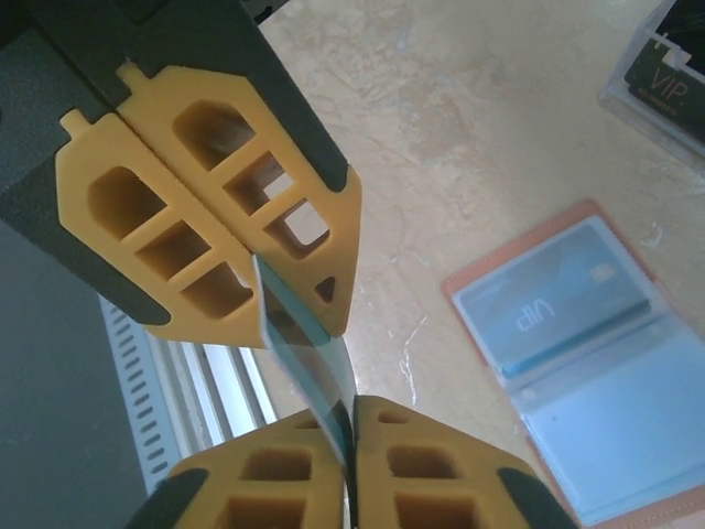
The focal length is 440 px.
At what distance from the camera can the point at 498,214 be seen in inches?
10.90

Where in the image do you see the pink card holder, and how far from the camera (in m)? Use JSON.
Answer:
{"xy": [595, 364], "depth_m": 0.232}

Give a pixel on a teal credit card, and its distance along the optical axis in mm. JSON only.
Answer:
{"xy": [320, 375], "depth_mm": 71}

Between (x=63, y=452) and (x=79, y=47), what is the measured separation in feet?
1.399

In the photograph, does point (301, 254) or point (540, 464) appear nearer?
point (301, 254)

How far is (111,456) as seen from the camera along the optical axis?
35.6cm

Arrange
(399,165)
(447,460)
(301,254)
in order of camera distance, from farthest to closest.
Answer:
1. (399,165)
2. (301,254)
3. (447,460)

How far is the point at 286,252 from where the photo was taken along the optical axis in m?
0.086

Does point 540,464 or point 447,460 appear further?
point 540,464

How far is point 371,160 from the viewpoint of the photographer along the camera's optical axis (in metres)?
0.320

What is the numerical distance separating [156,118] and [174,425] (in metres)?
0.325

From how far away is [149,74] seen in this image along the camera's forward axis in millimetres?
68

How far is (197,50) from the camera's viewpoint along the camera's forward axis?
0.068 m

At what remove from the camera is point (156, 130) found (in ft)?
0.236

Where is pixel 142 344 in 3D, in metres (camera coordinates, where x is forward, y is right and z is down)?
(0.368, -0.176, 0.070)

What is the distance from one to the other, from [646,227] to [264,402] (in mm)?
267

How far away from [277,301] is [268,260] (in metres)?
0.013

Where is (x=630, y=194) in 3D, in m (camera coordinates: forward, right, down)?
(0.250, 0.163, -0.039)

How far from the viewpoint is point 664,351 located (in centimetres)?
22.1
